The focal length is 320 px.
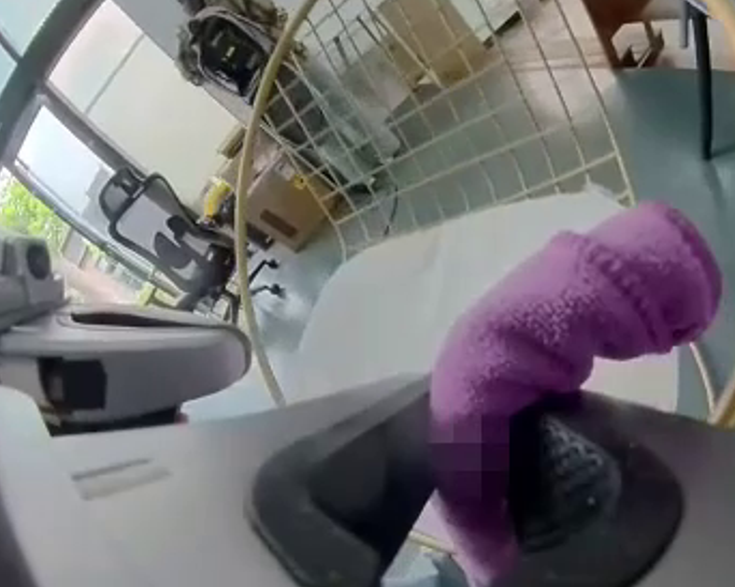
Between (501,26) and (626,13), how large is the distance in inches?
90.91

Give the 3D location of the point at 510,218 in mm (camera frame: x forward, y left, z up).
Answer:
(284, -135, 70)

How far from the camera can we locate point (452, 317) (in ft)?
0.983

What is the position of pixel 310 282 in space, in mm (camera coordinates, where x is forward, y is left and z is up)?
(1843, 310, 55)

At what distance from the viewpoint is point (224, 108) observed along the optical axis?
7.992 ft

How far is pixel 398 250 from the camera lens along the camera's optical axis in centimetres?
40.5

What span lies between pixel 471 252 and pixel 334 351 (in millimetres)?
194

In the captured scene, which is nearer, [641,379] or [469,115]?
[641,379]

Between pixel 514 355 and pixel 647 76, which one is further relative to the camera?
pixel 647 76

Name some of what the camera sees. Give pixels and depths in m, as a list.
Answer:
- purple cloth [585, 310]: 0.061 m

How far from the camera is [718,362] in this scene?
0.355m

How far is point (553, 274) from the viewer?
0.067 m

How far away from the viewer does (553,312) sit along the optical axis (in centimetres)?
6.5

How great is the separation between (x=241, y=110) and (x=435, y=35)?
5.674 feet

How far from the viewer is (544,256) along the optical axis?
0.071 m

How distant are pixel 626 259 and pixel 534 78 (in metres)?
1.716

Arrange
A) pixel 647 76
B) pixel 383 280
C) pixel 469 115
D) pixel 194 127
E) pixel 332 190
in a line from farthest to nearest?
pixel 194 127 → pixel 332 190 → pixel 469 115 → pixel 647 76 → pixel 383 280

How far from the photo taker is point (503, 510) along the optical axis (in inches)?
3.60
